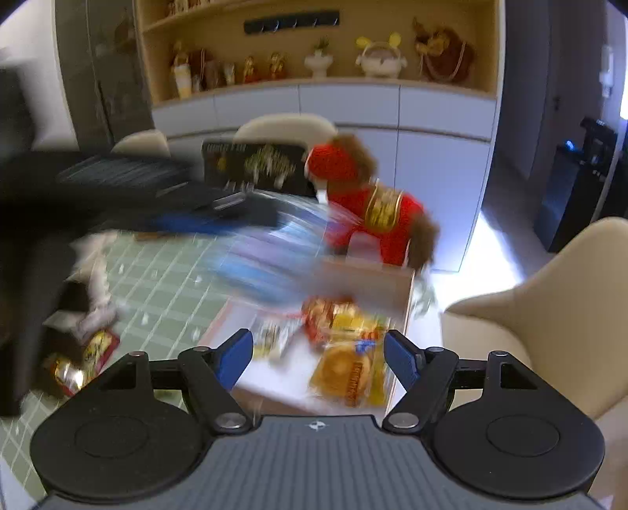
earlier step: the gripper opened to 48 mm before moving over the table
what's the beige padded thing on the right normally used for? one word sitting
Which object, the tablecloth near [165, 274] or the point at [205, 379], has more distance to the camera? tablecloth near [165, 274]
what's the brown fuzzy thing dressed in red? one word plushie
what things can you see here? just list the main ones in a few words table, box of snacks, stuffed toy, chairs, cabinets, shelf
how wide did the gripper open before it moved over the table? it opened to 48 mm.
